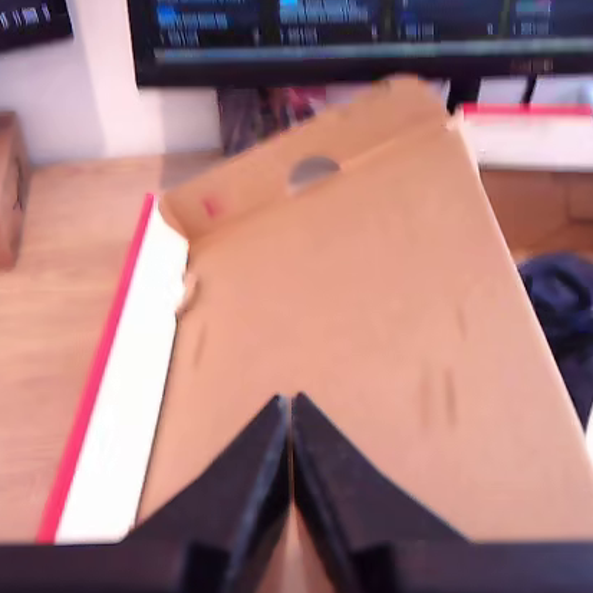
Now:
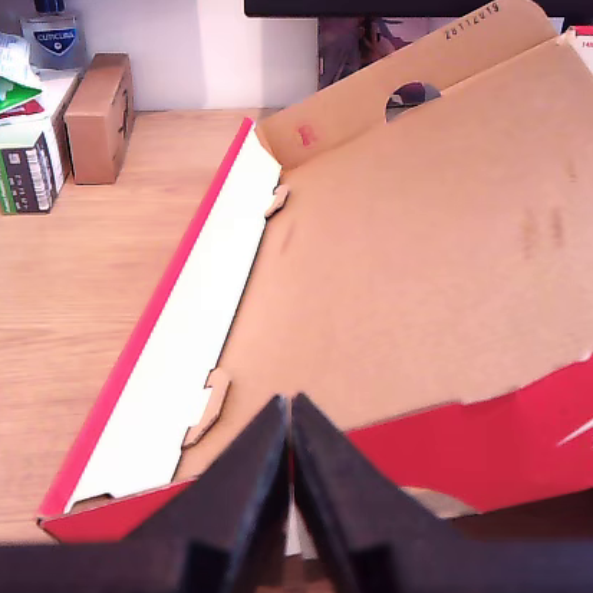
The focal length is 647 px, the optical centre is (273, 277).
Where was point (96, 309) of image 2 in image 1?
[8, 443]
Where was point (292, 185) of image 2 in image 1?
[200, 273]
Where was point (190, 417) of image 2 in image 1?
hidden
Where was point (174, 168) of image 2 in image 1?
[77, 243]
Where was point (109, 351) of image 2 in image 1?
[26, 498]
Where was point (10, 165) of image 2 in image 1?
out of view
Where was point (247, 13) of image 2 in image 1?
[140, 83]
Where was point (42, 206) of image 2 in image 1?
out of view
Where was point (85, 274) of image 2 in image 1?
out of view
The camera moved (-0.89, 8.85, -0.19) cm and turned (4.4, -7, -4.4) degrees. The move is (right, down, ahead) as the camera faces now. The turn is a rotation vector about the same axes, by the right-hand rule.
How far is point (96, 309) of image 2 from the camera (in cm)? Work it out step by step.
Match in image 1: (8, 443)
Lens distortion: small
Corrected for the turn = (8, 443) rotated by (-4.4, 7, 4.4) degrees = (78, 471)
Parallax in y = 471 - 309 = 162 px
Pixels from centre = 471 - 277 = 194 px
Depth = (focal length × move down - pixels from centre × move ahead) / parallax = (647 × 8.85 - 194 × (-0.19)) / 162 = (5725.95 - (-36.86)) / 162 = 5762.81 / 162 = 35.6 cm
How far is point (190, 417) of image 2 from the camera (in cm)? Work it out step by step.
Match in image 1: hidden, so can't triangulate
Depth ≈ 27.2 cm
